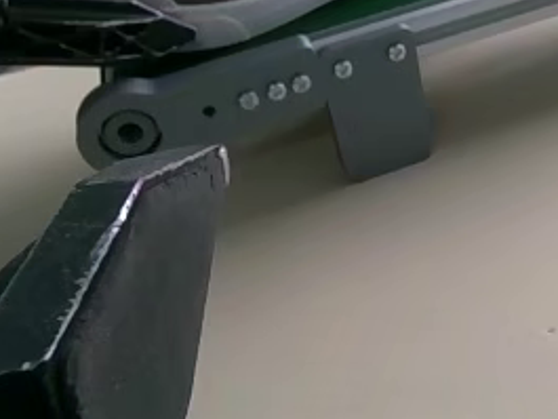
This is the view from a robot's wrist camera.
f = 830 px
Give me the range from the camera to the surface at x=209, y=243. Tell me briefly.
About 10 cm from the camera.
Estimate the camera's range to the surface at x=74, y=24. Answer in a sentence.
The camera is 31 cm from the surface at x=74, y=24.
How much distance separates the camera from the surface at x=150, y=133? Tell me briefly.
Roughly 33 cm from the viewpoint.
